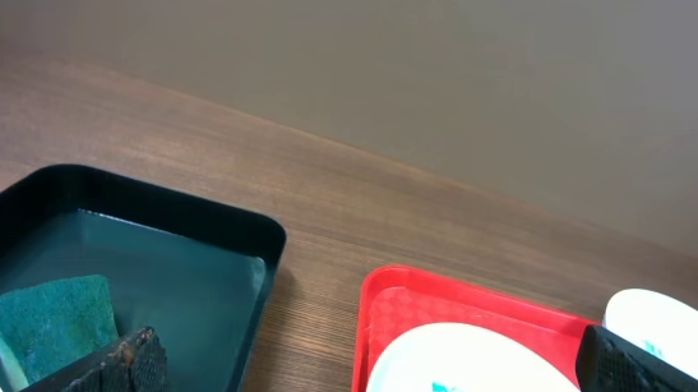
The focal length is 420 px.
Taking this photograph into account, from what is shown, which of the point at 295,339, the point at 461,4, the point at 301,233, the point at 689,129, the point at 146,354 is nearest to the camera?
the point at 146,354

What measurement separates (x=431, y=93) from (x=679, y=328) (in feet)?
1.299

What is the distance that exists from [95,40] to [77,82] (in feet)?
0.244

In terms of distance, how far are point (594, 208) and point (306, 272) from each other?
514 mm

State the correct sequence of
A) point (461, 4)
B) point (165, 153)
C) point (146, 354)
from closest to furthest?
point (146, 354), point (165, 153), point (461, 4)

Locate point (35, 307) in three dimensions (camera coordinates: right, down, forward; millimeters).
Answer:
(-165, 59, 225)

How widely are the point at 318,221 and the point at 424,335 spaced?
6.66 inches

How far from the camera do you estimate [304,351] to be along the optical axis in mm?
290

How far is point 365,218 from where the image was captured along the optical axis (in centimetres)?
45.8

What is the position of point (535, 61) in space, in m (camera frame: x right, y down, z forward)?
(0.249, -0.178, 0.538)

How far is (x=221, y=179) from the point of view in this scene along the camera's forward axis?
1.456ft

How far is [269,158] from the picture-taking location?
512 millimetres

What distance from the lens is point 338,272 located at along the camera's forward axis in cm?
37.1

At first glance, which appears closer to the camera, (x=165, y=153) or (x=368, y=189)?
(x=165, y=153)

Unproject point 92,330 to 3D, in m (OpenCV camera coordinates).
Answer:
(-0.139, 0.073, 0.231)

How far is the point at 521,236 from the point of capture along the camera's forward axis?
0.532m

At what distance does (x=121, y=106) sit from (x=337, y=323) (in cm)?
38.6

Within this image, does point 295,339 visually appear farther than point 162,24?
No

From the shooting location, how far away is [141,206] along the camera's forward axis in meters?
0.337

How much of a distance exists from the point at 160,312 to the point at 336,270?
0.147 meters

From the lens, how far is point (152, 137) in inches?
18.70

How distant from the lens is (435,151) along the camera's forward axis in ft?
2.003
